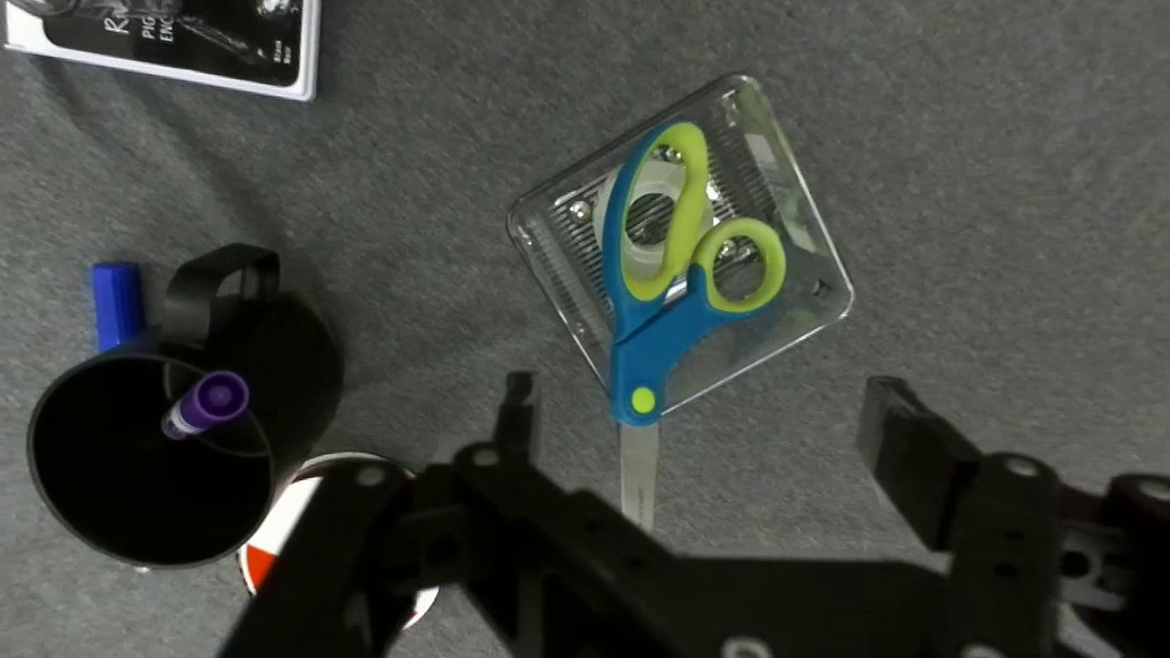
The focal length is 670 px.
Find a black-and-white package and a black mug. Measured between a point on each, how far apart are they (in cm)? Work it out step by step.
Black-and-white package: pixel (238, 44), depth ≈ 27.2 cm
Black mug: pixel (164, 499), depth ≈ 26.2 cm
Offset in the image plane ≈ 18.4 cm
Depth offset = 27.2 − 26.2 = 1.0 cm
Total distance = √(offset in the image plane² + depth offset²) = √(18.4² + 1.0²) = 18.4 cm
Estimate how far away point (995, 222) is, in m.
0.327
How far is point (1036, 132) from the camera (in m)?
0.316
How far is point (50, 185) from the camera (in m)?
0.296
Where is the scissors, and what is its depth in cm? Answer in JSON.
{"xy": [660, 327], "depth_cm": 25.3}
